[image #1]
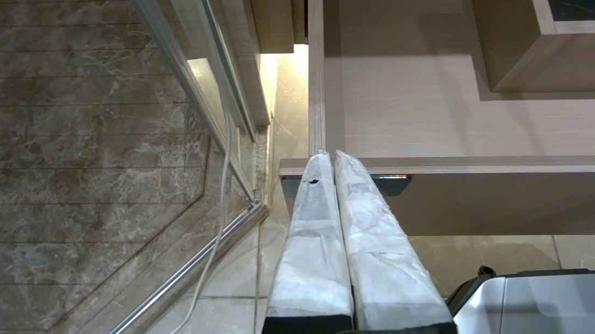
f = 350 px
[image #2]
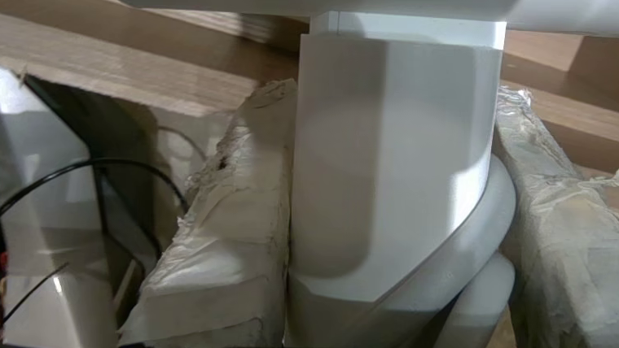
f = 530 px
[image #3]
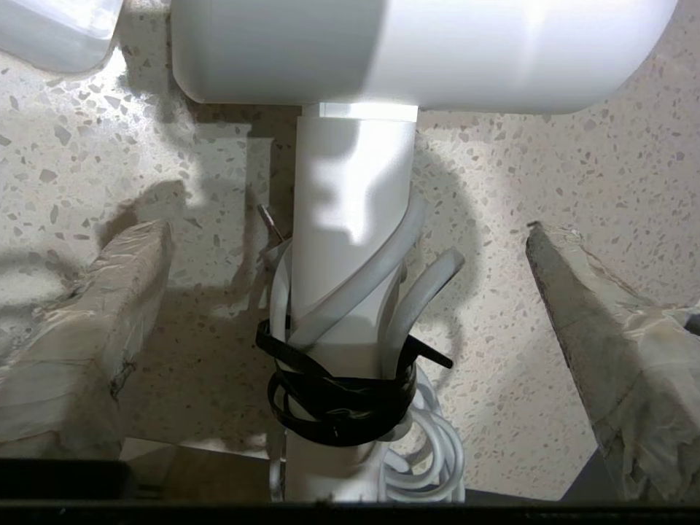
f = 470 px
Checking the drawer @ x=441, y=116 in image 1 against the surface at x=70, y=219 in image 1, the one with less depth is the drawer @ x=441, y=116 in image 1.
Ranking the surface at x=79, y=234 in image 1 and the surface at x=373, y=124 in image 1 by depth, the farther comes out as the surface at x=79, y=234 in image 1.
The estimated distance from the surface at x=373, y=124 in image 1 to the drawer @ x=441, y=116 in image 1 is 94 millimeters.
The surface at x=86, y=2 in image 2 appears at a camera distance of 268 millimeters.
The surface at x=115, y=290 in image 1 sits 600 millimeters from the camera.
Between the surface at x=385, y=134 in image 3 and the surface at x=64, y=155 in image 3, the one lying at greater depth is the surface at x=64, y=155 in image 3.
